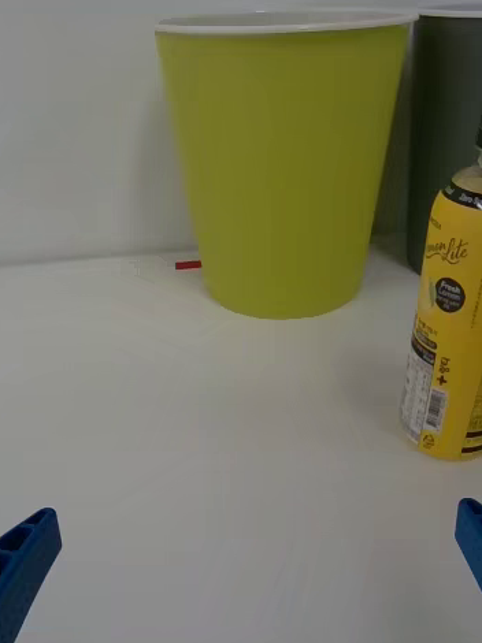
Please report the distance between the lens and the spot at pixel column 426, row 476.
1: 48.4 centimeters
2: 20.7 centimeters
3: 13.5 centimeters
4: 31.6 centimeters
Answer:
4: 31.6 centimeters
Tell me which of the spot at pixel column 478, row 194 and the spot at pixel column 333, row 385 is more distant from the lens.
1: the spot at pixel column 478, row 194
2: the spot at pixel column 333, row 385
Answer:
2: the spot at pixel column 333, row 385
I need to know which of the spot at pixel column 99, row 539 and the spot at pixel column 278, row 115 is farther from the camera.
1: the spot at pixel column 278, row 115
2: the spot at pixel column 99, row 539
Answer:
1: the spot at pixel column 278, row 115
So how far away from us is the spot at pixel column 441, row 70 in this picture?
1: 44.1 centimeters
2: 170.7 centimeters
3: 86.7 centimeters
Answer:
1: 44.1 centimeters
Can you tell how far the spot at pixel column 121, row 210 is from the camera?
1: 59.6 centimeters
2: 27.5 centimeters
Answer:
1: 59.6 centimeters
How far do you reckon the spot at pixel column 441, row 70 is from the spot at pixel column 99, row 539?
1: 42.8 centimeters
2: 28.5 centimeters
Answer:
1: 42.8 centimeters
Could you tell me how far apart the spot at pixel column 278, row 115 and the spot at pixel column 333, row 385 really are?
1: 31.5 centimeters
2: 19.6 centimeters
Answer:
2: 19.6 centimeters
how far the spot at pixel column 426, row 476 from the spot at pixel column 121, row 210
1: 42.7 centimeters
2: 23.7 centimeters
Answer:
1: 42.7 centimeters
